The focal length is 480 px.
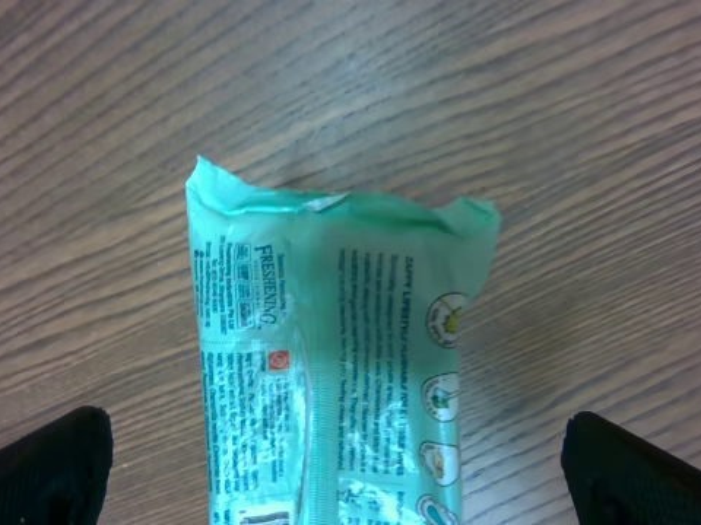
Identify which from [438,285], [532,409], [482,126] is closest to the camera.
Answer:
[438,285]

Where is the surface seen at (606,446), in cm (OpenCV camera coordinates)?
(4.4, 3.1, 8.1)

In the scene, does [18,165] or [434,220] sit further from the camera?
[18,165]

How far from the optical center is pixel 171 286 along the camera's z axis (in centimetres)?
22.6

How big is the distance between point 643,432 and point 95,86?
0.304 m

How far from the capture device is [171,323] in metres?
0.229

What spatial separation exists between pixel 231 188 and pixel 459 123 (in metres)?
0.128

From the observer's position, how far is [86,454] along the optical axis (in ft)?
0.282

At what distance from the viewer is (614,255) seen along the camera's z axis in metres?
0.215

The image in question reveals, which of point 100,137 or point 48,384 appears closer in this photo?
point 100,137

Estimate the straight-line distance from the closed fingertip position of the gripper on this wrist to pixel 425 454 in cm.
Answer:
2.5

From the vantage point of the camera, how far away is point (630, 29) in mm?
200

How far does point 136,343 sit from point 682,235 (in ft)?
0.853

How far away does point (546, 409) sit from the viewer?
22.8cm

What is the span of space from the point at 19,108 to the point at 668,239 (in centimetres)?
30.2

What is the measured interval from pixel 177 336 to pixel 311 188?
9.8 centimetres

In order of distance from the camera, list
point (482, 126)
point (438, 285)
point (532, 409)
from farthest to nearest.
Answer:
point (532, 409) > point (482, 126) > point (438, 285)

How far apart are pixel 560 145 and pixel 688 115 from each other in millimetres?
55

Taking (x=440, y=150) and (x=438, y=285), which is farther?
(x=440, y=150)

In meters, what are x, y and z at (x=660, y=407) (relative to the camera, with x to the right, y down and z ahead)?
(0.147, 0.069, 0.226)

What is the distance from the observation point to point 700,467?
23.0 centimetres

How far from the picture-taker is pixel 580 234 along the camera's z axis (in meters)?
0.214

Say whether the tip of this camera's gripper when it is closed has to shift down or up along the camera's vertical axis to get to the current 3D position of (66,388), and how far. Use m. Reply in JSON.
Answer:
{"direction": "down", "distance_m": 0.030}

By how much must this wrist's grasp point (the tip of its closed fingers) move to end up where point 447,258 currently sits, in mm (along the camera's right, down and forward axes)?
(24, -35, 12)

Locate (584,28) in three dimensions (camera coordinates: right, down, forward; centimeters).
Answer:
(9.9, -9.9, 20.0)

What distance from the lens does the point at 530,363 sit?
8.86 inches

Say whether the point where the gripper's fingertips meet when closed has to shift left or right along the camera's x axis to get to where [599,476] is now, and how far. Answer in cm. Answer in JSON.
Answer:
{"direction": "right", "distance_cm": 4.6}
